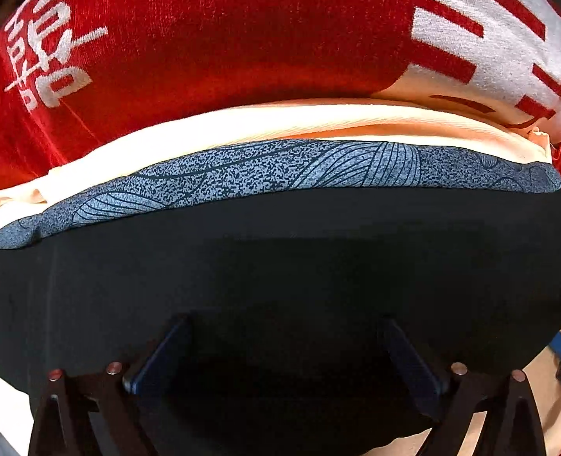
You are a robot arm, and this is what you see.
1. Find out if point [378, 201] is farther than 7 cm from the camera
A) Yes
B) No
A
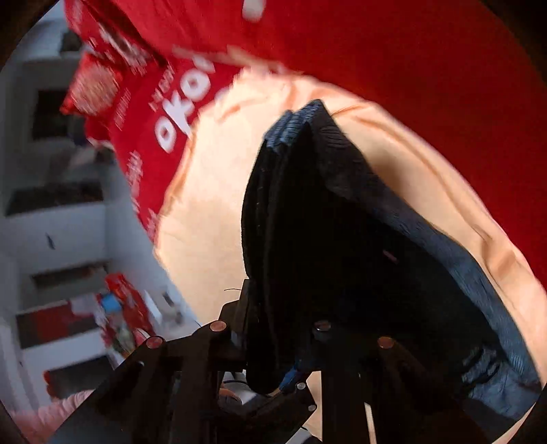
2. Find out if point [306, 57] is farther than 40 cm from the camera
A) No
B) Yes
A
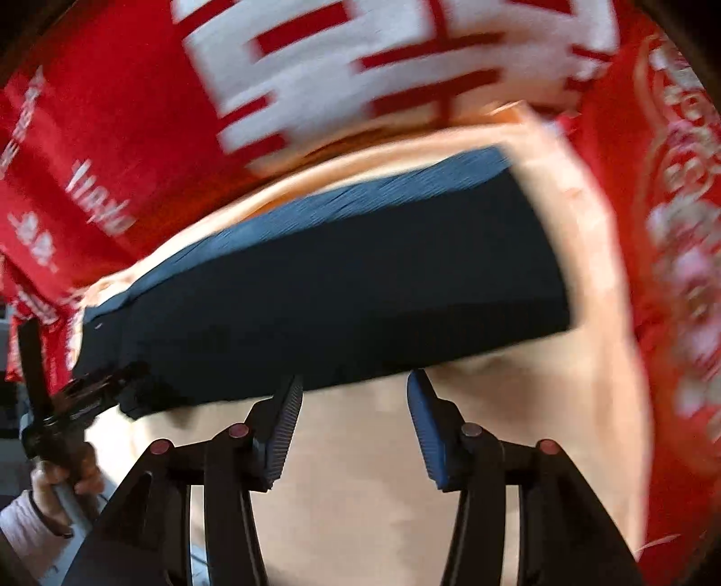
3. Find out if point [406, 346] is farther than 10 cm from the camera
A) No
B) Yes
B
